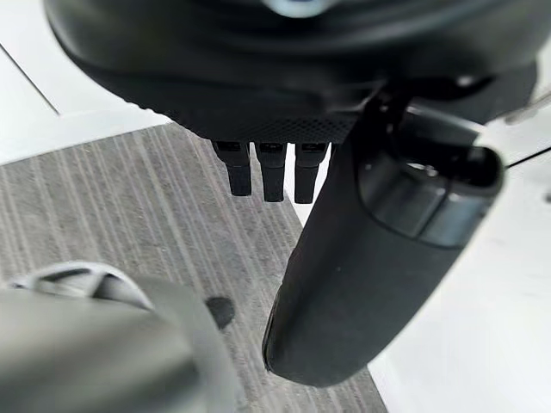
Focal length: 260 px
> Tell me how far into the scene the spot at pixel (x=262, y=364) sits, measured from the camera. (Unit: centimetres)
55.3
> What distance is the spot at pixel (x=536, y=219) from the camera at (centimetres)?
20.9
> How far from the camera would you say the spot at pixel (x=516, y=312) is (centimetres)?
25.1
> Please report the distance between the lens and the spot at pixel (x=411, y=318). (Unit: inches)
2.5
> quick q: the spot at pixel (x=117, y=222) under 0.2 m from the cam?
No
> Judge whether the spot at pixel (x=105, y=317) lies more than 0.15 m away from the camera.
No
